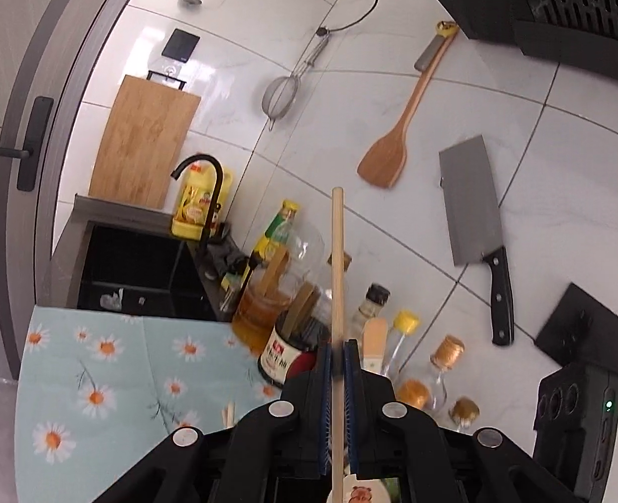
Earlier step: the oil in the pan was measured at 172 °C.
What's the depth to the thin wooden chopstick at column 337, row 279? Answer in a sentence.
The range from the camera to the thin wooden chopstick at column 337, row 279 is 13 cm.
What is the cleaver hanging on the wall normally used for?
It is normally used for chopping and slicing food.
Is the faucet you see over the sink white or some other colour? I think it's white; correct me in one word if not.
Black
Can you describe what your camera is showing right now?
My gripper is holding a thin wooden stick upright in a kitchen with a daisy-patterned cloth, a dark sink, bottles and jars, and utensils hanging on a tiled wall.
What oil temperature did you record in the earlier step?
The oil temperature recorded was 172 °C.
